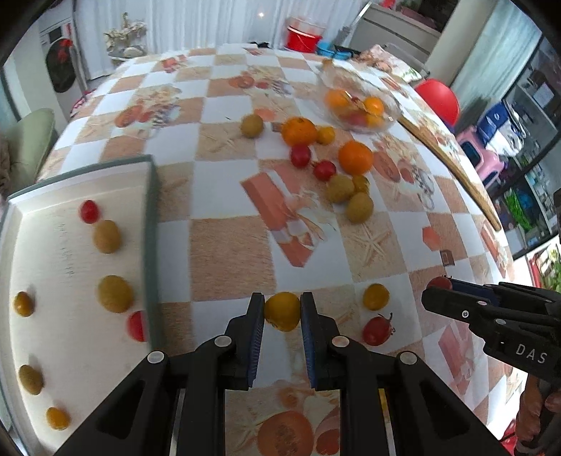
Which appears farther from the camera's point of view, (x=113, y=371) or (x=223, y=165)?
(x=223, y=165)

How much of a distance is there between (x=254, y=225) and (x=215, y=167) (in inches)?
2.84

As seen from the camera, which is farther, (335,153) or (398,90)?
(398,90)

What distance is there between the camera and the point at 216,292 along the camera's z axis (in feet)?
0.49

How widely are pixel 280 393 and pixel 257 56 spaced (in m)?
0.53

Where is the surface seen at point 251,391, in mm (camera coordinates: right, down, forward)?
(-20, 110, 120)

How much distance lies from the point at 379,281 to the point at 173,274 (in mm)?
168

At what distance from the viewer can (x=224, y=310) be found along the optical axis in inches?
5.64

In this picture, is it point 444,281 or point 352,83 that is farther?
point 352,83

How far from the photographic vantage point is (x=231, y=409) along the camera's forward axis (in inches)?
4.35

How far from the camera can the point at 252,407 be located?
11.3 cm

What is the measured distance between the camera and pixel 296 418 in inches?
4.44

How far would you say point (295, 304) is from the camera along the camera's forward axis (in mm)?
112

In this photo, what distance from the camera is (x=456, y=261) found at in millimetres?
203

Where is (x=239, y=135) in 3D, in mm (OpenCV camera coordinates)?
(-45, -102, 226)

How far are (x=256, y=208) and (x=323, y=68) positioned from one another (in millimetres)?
363

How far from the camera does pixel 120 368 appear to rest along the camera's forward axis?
10.2 centimetres

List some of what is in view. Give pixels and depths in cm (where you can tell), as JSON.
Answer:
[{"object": "red tomato", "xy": [376, 331], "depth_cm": 13.8}, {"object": "white tray", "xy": [65, 198]}, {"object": "yellow tomato", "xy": [282, 312], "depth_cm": 10.9}]
